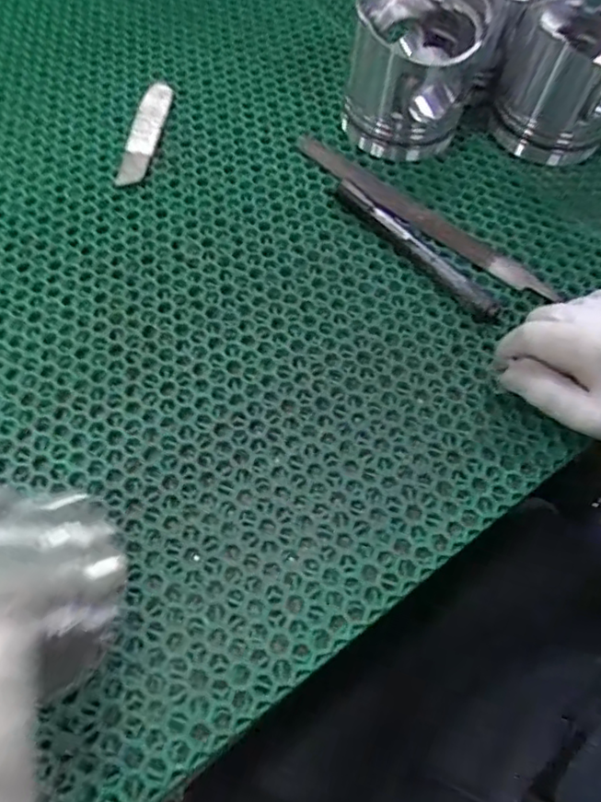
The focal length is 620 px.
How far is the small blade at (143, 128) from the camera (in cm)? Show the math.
Edge pixels: (162, 82), (127, 186)
Actual size parallel to the image plane ≈ 8.5 cm
Size in the image = sqrt((162 - 127)^2 + (186 - 82)^2) = 110 px
Depth = focal length * actual size / size in the image = 620 * 8.5 / 110 = 47.9 cm
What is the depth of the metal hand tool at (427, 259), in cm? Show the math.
Edge pixels: (337, 184), (496, 317)
Actual size parallel to the image plane ≈ 14.5 cm
Size in the image = sqrt((496 - 337)^2 + (317 - 184)^2) = 207 px
Depth = focal length * actual size / size in the image = 620 * 14.5 / 207 = 43.4 cm
